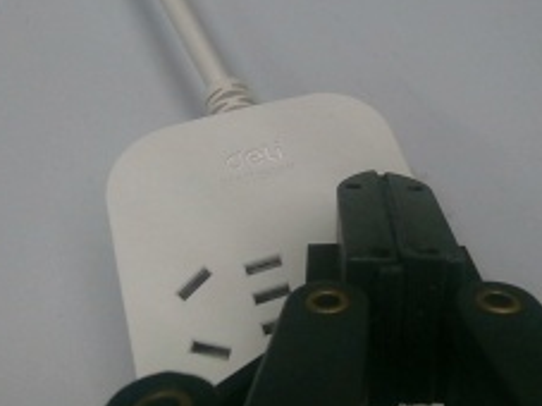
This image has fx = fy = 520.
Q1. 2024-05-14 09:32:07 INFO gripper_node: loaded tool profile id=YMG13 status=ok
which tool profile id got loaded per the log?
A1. profile id YMG13

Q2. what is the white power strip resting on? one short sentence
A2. The power strip is on a plain grey surface.

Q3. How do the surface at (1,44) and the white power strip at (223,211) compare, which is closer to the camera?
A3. The white power strip at (223,211).

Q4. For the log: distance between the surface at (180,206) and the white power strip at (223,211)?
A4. 0.4 in.

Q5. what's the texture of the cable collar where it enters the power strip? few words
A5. ridged, with raised bands

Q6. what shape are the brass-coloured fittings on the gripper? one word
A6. Round

